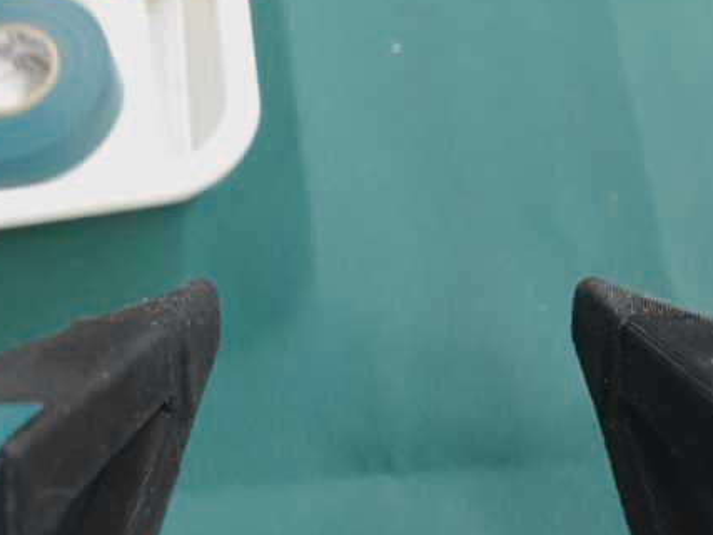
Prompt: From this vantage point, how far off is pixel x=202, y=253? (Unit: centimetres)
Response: 34.1 centimetres.

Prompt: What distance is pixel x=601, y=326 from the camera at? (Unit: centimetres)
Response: 14.8 centimetres.

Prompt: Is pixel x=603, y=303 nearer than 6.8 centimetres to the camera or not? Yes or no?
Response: No.

